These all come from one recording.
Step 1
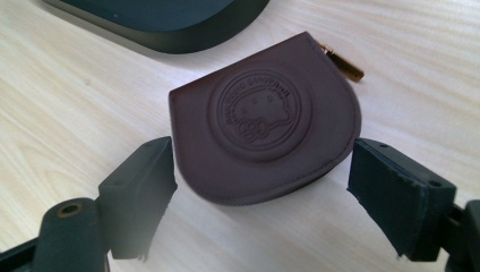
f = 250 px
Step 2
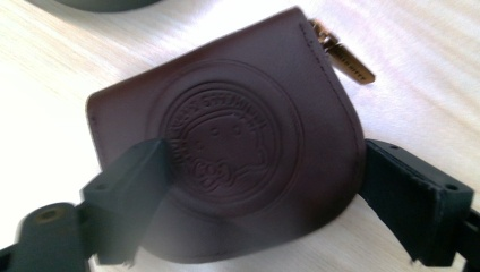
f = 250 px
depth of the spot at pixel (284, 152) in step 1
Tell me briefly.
It's 13.3 cm away.
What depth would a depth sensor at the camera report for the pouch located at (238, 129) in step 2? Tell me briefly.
9.7 cm, roughly.
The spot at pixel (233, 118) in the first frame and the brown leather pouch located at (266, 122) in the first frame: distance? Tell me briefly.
They're about 1.9 cm apart.
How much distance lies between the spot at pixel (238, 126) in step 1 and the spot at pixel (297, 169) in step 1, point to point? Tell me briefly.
Around 4.0 cm, point to point.
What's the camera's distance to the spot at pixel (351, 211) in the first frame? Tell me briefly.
14.3 cm from the camera.
